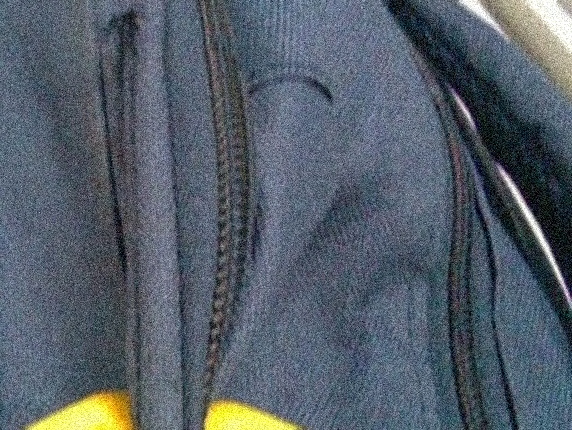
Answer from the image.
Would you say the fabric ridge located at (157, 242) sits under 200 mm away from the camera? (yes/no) yes
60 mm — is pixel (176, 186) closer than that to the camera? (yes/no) no
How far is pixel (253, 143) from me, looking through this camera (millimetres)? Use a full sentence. From the viewpoint of this photo, pixel (253, 143) is 106 mm away.
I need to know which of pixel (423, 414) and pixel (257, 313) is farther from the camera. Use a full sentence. Ranking pixel (423, 414) and pixel (257, 313) by depth, the farther comes out as pixel (423, 414).
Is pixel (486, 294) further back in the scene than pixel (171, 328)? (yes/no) yes
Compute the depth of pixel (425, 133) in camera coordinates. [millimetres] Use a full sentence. From the viewpoint of this photo, pixel (425, 133) is 140 mm away.
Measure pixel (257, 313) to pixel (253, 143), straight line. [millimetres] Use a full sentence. distance from pixel (257, 313) to pixel (253, 143) is roughly 25 mm
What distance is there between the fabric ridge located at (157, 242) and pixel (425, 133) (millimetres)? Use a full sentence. The actual distance between the fabric ridge located at (157, 242) and pixel (425, 133) is close to 69 mm.
